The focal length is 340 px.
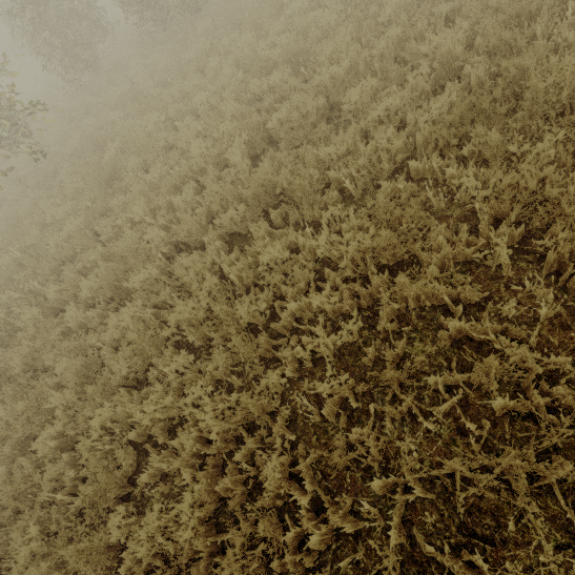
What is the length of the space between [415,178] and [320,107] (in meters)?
2.53

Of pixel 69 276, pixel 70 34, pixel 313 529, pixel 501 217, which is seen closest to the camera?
pixel 313 529

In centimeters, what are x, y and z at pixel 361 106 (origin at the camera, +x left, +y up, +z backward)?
(-117, 290, -548)

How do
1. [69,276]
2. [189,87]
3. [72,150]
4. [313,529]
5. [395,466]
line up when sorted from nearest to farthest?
1. [313,529]
2. [395,466]
3. [69,276]
4. [189,87]
5. [72,150]

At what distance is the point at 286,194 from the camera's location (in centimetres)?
553

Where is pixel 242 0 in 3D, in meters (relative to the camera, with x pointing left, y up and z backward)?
(1.33, 8.34, -9.86)

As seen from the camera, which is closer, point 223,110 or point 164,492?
point 164,492

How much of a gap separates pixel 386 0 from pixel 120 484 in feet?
32.1

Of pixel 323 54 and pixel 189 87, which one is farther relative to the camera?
pixel 189 87

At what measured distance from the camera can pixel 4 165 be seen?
13119 millimetres

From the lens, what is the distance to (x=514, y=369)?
3.28 metres

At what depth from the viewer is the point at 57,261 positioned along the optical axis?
7301 mm

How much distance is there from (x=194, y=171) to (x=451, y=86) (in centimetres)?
489

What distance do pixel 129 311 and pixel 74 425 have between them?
191 cm

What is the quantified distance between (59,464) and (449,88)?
795 cm

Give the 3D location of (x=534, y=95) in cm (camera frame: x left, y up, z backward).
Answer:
(-297, 231, -419)

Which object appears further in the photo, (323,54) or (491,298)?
(323,54)

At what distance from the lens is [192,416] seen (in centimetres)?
424

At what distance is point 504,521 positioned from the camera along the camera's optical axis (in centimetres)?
281

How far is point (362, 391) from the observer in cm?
376

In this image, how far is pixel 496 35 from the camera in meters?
4.70

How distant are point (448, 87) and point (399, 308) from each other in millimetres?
3243

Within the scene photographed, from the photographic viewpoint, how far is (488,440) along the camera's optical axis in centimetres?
310
